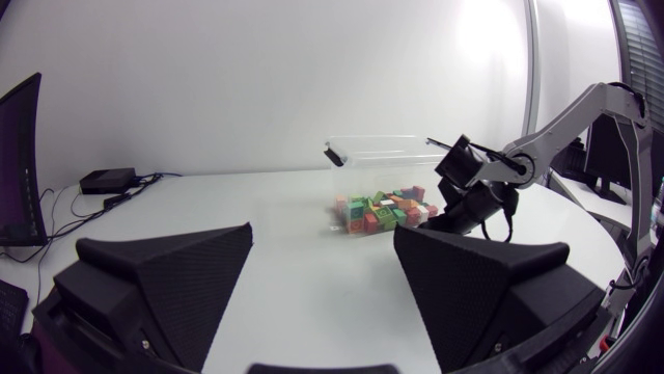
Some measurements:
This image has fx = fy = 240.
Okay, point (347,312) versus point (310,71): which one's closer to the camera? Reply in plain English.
Point (347,312) is the nearer one.
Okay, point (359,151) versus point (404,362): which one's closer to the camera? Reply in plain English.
Point (404,362) is the nearer one.
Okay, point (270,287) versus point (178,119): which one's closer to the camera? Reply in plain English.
Point (270,287) is the nearer one.
